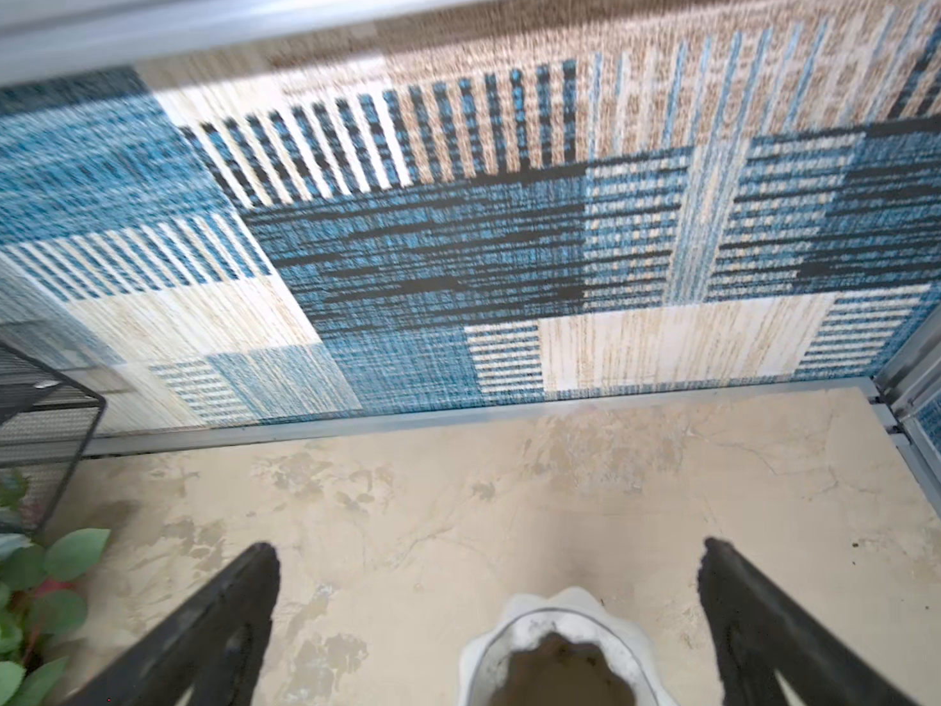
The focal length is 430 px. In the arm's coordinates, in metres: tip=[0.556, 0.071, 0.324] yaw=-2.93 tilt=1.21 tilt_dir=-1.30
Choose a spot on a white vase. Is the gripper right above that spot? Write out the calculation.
White vase: pixel (553, 619)
Where the gripper would land: (524, 637)
Error right in the image ≈ 0.011 m
Error up in the image ≈ 0.005 m
Image right, in the arm's axes = (cos(yaw), sin(yaw)) = (cos(-2.93), sin(-2.93)) = (-0.978, -0.210)
Image up, in the arm's axes = (-sin(yaw), cos(yaw)) = (0.210, -0.978)
Move = error right × image right + error up × image up = 0.011 × (-0.978, -0.210) + 0.005 × (0.210, -0.978) = (-0.010, -0.007) m
New position = tip + move = (0.556, 0.071) + (-0.010, -0.007) = (0.546, 0.064) m
Length of the move = √((-0.010)² + (-0.007)²) = 0.012 m
Lined up (within 0.02 m)? 0.012 < 0.02, so yes
